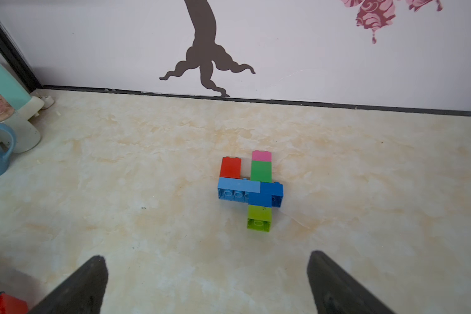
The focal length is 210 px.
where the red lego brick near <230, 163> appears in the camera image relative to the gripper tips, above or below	Above
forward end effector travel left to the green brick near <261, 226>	15.8 centimeters
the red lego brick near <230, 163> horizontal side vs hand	Right
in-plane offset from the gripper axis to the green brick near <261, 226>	Right: 7.6 centimeters / down: 13.9 centimeters
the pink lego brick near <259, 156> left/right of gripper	Right
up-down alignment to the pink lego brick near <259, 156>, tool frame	Down: 8.2 centimeters
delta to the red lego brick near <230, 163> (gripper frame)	Right: 3.6 centimeters / down: 9.1 centimeters / forward: 23.8 centimeters
